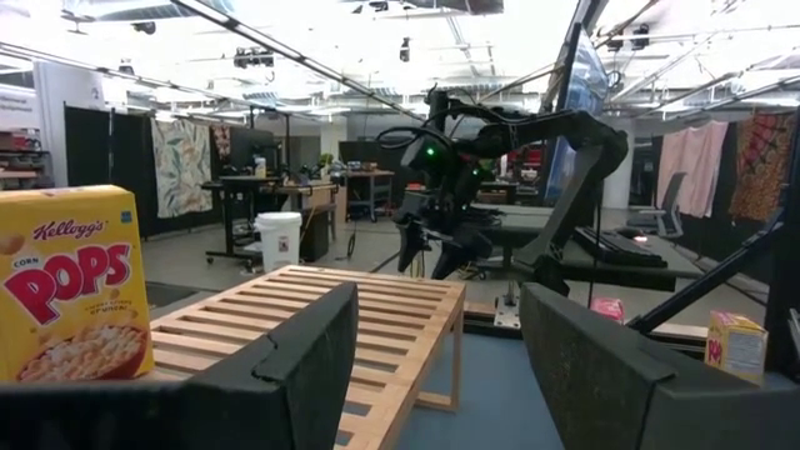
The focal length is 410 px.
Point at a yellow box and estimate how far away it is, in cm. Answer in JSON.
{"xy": [738, 335], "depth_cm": 49.4}
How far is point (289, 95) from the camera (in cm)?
542.9
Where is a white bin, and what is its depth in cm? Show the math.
Position in the image: (276, 224)
Edge pixels: (261, 242), (299, 242)
Apparent size = 299 - 261 = 38 px
True size ~ 35.4 cm
Distance = focal length * true size / apparent size = 410 * 35.4 / 38 = 381.9 cm
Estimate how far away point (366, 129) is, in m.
5.672
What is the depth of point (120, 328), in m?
0.255
